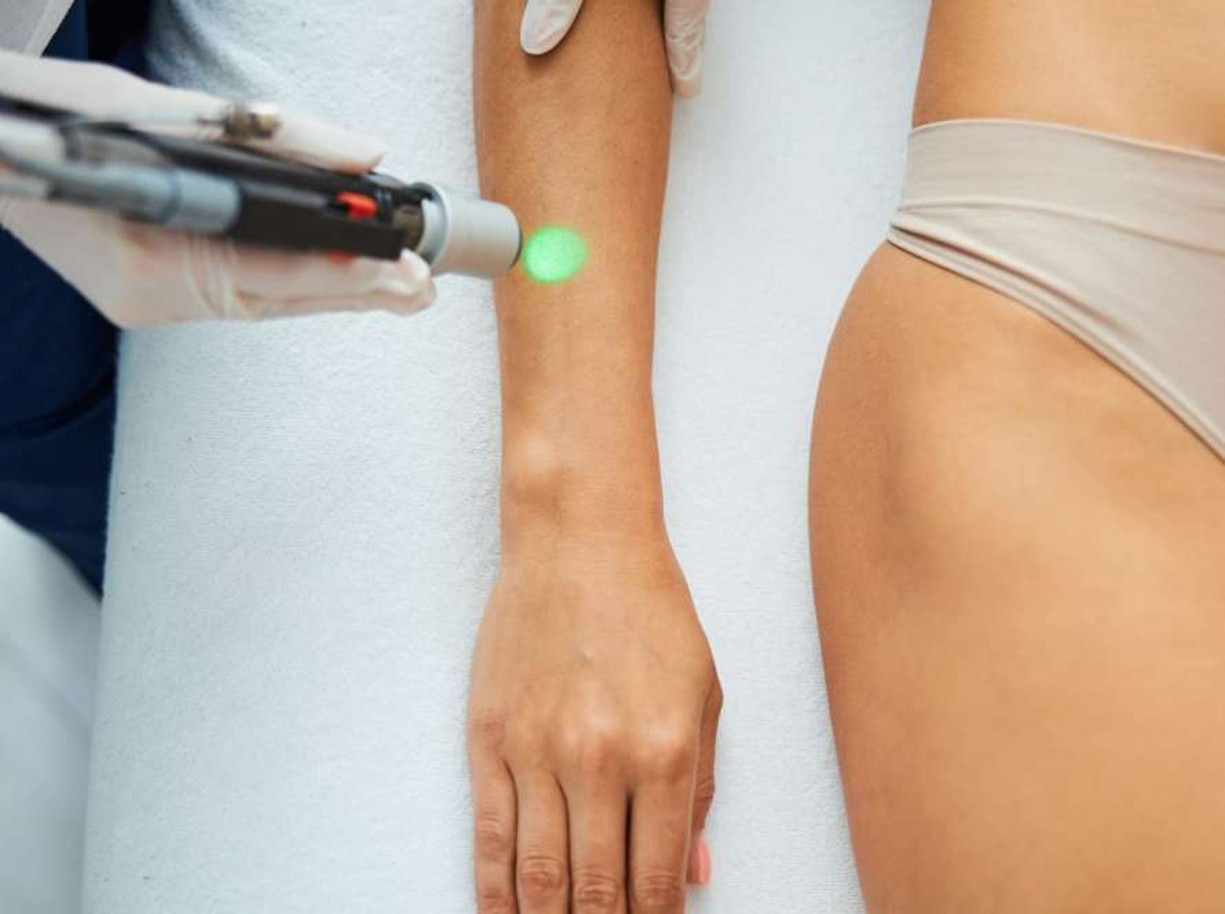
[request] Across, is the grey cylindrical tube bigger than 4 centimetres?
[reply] No
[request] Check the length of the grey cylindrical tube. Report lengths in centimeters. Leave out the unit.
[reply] 4.2
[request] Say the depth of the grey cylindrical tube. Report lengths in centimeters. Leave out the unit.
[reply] 54.3
